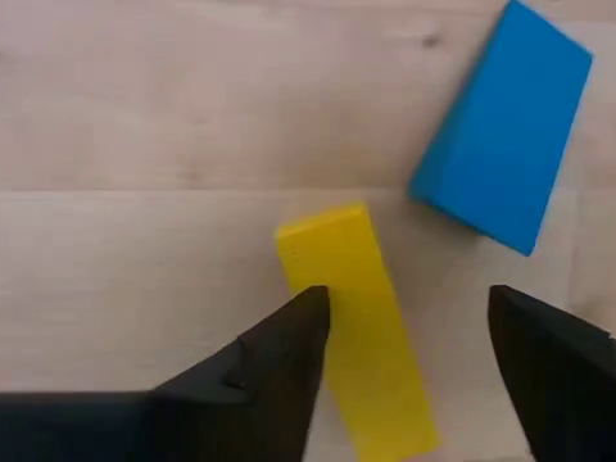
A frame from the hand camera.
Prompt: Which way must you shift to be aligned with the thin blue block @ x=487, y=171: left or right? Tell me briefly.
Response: The thin blue block @ x=487, y=171 is positioned to the gripper's right.

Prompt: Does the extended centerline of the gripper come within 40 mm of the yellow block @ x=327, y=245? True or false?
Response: True.

